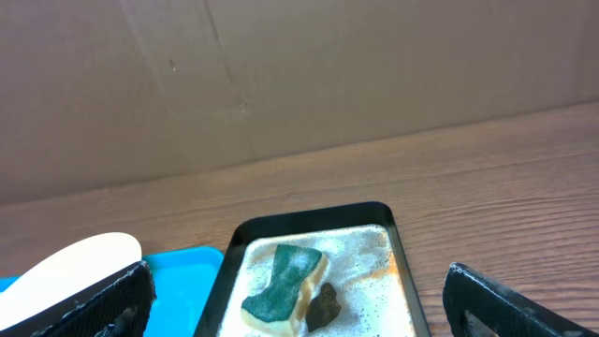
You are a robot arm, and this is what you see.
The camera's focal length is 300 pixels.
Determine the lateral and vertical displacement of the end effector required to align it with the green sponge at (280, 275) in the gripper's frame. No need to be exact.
2 cm left; 15 cm down

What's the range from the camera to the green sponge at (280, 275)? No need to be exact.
30 cm

